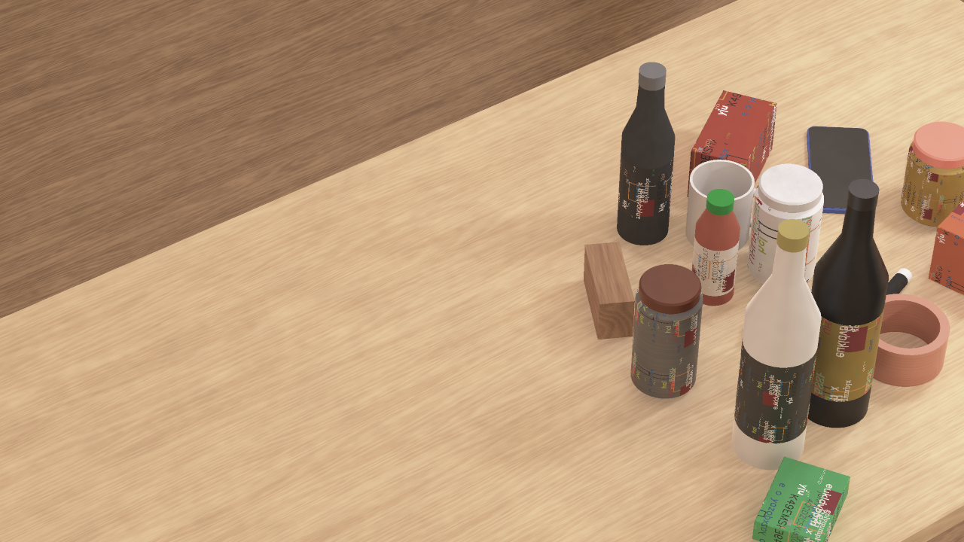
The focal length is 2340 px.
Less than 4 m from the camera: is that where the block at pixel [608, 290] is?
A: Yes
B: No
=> A
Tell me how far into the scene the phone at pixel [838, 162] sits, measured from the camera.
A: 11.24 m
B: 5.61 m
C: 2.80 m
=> C
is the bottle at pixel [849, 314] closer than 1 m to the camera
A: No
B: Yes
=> A
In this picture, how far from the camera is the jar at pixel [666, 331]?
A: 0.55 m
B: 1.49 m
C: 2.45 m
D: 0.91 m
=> C
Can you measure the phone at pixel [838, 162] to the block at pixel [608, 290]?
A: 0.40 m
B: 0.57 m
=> A
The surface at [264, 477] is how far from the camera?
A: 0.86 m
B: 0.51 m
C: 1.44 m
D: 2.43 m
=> D
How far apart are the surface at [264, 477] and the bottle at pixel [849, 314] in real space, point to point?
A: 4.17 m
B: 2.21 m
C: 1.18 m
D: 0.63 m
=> D
